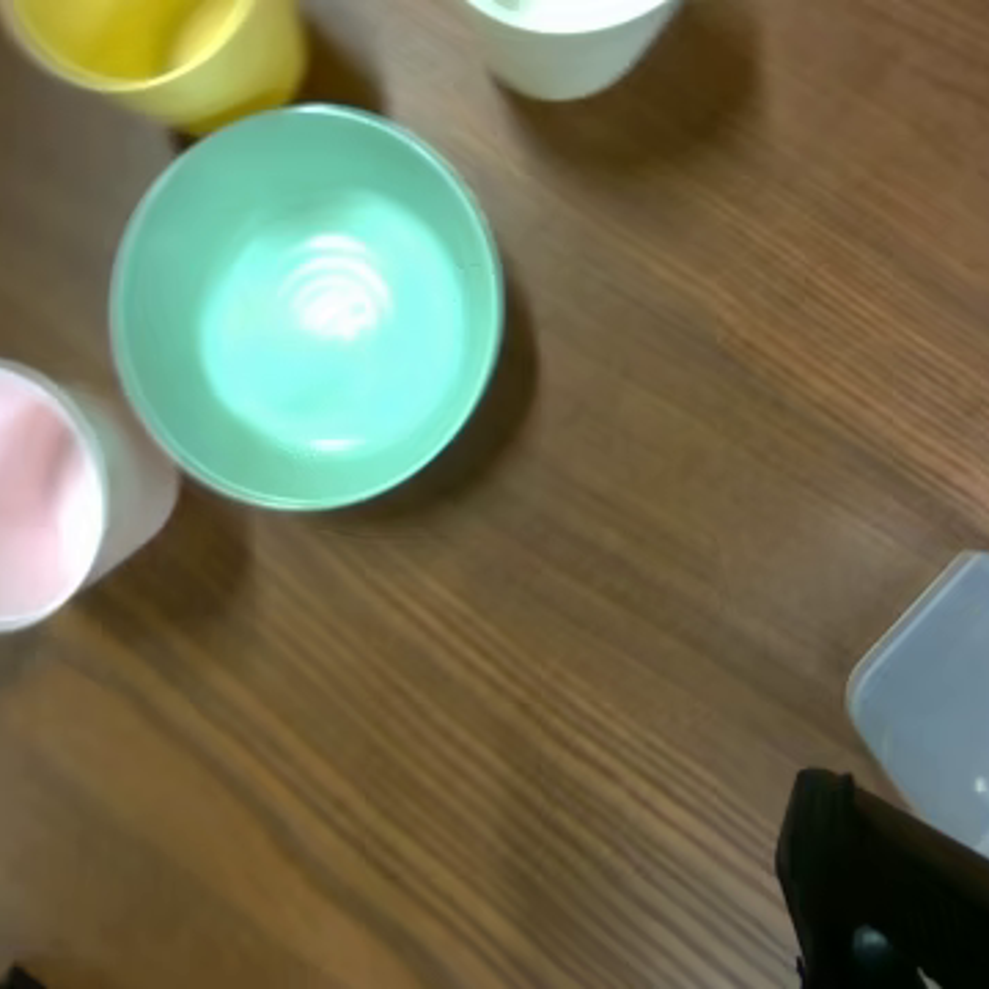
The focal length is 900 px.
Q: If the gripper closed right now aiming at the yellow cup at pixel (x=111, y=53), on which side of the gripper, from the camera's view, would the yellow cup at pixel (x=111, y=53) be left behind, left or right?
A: Left
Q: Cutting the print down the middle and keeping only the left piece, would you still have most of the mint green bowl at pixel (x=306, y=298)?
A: Yes
